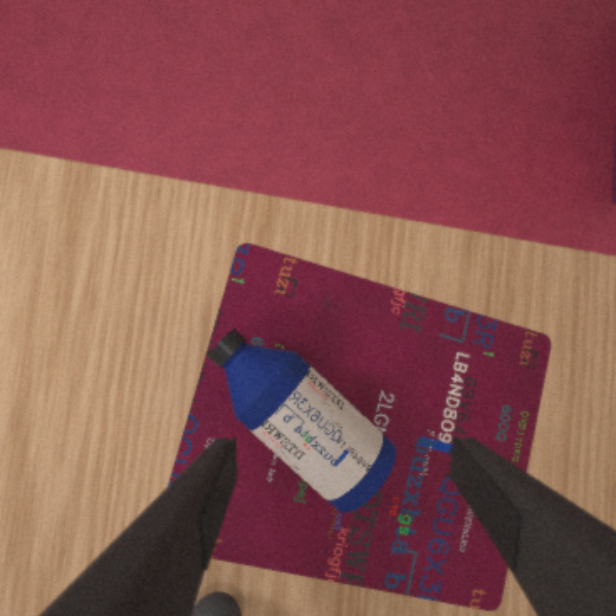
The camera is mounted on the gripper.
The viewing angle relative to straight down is 12°.
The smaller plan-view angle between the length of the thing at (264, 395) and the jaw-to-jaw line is 43°.
